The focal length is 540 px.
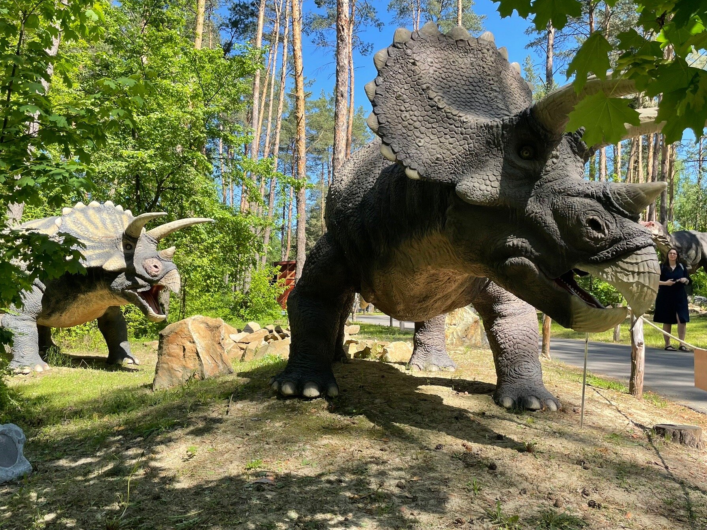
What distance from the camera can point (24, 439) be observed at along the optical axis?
3.15 m

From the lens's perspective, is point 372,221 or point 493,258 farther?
point 372,221

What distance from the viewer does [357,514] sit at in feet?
7.90

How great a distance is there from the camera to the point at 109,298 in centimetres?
652

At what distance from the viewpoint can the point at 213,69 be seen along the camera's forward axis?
11478mm

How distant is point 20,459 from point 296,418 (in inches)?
62.3

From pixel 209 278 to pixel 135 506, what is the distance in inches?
349

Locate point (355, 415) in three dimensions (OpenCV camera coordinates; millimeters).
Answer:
(15, 1011, 3683)

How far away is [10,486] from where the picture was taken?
2.82 m

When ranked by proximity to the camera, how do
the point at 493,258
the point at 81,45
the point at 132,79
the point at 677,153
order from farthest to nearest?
the point at 677,153, the point at 81,45, the point at 132,79, the point at 493,258

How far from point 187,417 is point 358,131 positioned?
39.0 m

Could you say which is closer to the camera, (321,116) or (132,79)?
(132,79)

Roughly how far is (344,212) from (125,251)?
3610 millimetres

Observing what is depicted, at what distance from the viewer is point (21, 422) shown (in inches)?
160

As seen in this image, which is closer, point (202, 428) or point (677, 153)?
point (202, 428)

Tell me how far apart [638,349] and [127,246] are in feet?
18.2

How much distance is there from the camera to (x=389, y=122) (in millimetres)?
2940

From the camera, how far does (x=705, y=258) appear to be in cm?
1695

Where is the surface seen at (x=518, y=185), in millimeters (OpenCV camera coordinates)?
(824, -400, 2723)

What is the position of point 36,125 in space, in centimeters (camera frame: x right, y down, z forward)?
(-472, -207, 800)

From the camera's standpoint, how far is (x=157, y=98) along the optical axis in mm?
10029

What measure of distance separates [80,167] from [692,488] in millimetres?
4030

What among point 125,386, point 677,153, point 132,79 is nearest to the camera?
point 132,79
